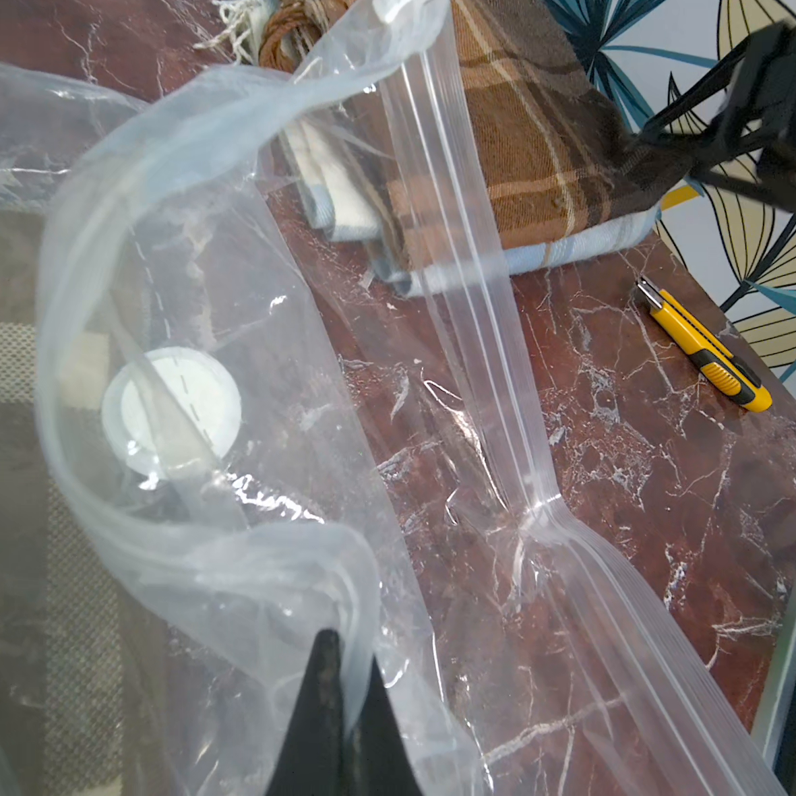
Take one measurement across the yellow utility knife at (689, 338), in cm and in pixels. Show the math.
Actual size ≈ 14.9 cm
Edge pixels: (638, 291), (766, 408)
Size in the image = √((766 − 638)² + (408 − 291)²) = 173 px
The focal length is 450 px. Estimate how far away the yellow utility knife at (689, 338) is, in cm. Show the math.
Depth = focal length × actual size / size in the image = 450 × 14.9 / 173 = 38.8 cm
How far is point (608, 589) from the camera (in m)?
0.284
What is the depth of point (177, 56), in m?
0.325
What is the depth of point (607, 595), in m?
0.282
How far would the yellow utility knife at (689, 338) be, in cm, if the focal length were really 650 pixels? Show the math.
Depth = focal length × actual size / size in the image = 650 × 14.9 / 173 = 56.0 cm
